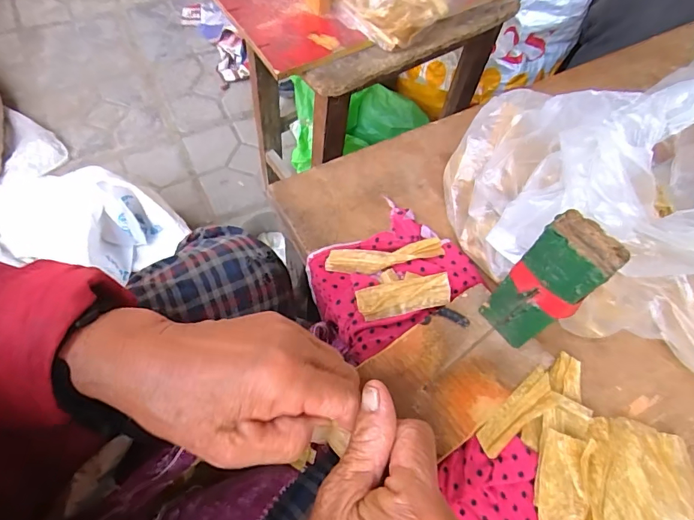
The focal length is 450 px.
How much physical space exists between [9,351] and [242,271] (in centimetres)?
15.8

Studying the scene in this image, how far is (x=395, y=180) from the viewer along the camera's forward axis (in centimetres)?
41.0

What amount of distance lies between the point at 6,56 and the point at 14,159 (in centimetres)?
38.1

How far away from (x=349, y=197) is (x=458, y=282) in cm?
12.2

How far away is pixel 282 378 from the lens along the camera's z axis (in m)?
0.21

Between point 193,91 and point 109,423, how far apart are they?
3.090 ft

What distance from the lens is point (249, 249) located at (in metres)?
0.36

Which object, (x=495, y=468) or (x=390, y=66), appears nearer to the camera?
(x=495, y=468)

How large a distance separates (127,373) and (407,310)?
19.5 cm

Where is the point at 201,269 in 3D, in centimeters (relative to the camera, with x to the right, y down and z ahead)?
(-11.1, 0.8, 34.1)

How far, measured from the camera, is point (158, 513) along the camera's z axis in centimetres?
30.3

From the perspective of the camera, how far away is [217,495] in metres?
0.30

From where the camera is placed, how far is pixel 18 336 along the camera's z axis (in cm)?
21.8

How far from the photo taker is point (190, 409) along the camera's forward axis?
0.682ft

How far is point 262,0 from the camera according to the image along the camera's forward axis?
0.56 meters

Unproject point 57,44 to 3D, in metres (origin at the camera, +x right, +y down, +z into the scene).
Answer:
(-0.731, -0.545, 1.133)

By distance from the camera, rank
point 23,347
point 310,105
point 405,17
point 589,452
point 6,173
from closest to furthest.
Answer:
point 23,347 < point 589,452 < point 405,17 < point 310,105 < point 6,173

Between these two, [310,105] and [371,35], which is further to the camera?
[310,105]

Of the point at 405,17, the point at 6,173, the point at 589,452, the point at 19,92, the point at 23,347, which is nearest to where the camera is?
the point at 23,347

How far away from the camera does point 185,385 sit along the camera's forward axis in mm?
210

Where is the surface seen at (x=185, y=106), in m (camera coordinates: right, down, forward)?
(-0.382, -0.362, 1.063)

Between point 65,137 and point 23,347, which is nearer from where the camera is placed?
point 23,347

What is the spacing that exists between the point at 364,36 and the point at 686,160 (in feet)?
1.19
